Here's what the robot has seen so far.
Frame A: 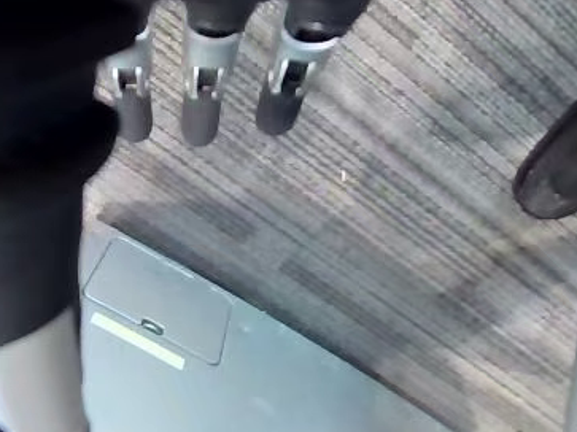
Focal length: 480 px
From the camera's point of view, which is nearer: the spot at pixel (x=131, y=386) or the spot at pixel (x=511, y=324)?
The spot at pixel (x=131, y=386)
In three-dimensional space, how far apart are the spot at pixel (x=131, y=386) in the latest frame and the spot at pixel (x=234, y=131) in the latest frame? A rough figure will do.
0.25 meters
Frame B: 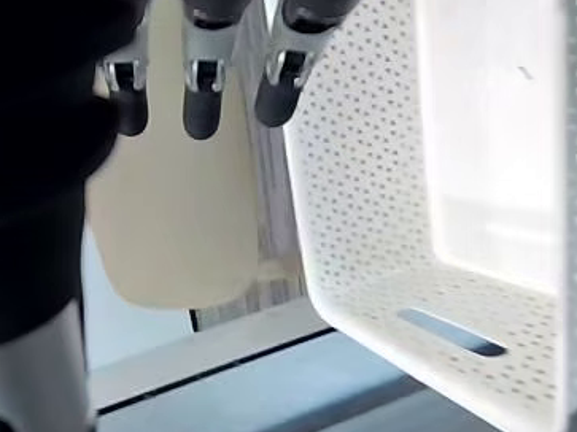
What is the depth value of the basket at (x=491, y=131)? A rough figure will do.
0.41 meters
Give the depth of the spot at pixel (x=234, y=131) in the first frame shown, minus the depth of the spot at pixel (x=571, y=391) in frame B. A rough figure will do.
0.16 meters
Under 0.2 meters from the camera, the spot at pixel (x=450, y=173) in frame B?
No
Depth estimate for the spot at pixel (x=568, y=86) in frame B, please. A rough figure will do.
0.24 meters
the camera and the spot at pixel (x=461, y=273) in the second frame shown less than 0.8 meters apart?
Yes
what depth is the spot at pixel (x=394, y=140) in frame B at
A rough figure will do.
0.48 meters
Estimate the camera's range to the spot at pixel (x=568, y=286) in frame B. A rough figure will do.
0.27 meters
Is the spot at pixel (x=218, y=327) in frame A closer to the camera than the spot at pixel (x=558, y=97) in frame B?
No
